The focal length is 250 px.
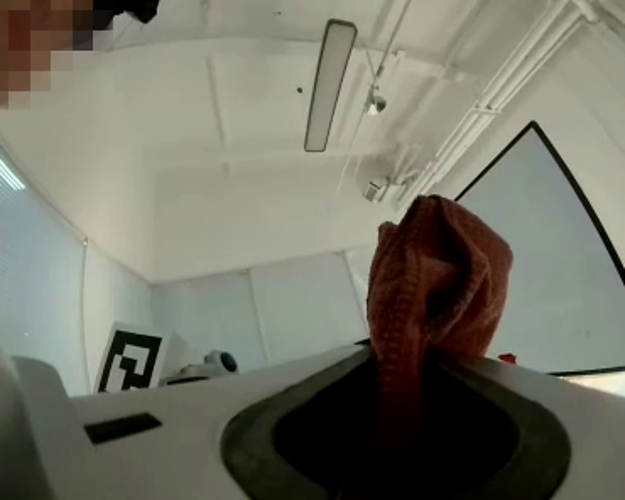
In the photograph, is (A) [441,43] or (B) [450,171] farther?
(B) [450,171]

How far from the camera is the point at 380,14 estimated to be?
171.9cm

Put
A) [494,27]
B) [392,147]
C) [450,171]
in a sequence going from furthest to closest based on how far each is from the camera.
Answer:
[392,147] > [450,171] > [494,27]

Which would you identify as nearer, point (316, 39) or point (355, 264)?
point (316, 39)

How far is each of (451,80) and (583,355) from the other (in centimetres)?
302.1

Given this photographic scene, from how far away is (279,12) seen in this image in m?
1.718

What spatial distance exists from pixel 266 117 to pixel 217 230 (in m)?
1.510

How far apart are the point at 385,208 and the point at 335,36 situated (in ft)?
8.944

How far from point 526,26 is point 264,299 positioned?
4.065m

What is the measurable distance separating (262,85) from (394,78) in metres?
1.478

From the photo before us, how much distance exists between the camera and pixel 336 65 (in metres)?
1.493

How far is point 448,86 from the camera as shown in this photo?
2467 mm

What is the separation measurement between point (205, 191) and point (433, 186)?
3217mm

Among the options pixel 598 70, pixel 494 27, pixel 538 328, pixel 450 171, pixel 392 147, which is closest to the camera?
pixel 538 328

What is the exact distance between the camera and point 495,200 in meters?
0.830

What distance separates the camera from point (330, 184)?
3.745 m

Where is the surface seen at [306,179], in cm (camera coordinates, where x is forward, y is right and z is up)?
(373.8, -11.2, 101.8)

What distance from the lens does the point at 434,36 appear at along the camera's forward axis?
1.880 meters

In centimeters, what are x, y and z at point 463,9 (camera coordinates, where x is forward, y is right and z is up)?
(154.0, 127.7, 237.3)

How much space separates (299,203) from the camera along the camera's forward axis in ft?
11.794

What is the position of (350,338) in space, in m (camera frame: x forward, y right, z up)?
(3.039, 0.420, -1.078)

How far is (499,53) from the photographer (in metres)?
1.669
